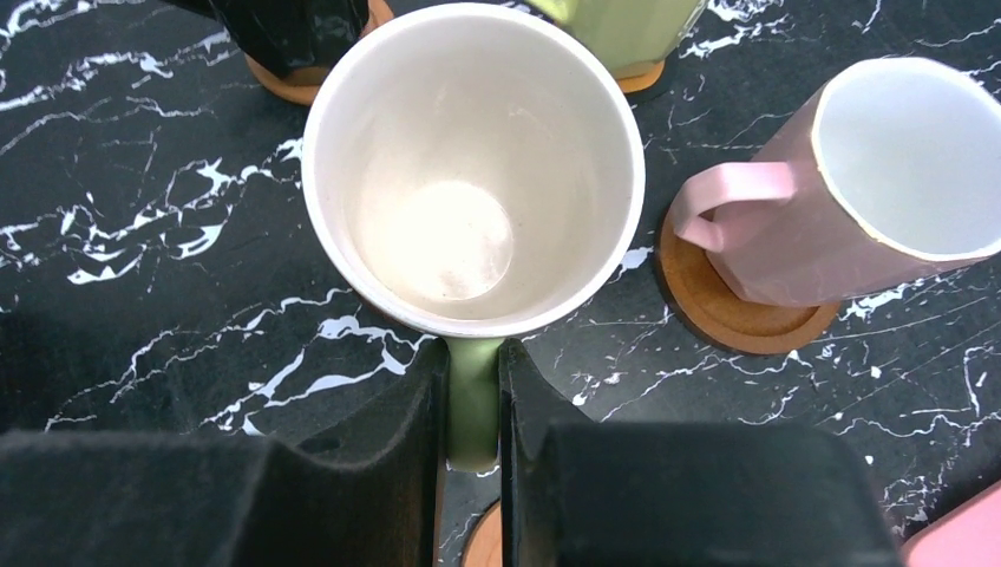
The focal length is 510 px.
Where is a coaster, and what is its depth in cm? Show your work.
Location: (763, 330)
Edges: (658, 265), (811, 340)
Apparent size = √((811 - 658)² + (340 - 265)²) = 170 px
True size ≈ 9.2 cm
Distance = focal length · true size / apparent size = 510 · 9.2 / 170 = 27.6 cm
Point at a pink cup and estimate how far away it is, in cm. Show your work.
Location: (905, 191)
Edges: (816, 94), (871, 291)
Apparent size = √((871 - 816)² + (291 - 94)²) = 205 px
True size ≈ 8.0 cm
Distance = focal length · true size / apparent size = 510 · 8.0 / 205 = 19.9 cm
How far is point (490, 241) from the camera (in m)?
0.165
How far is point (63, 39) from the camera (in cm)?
29.5
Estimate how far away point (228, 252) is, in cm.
27.2
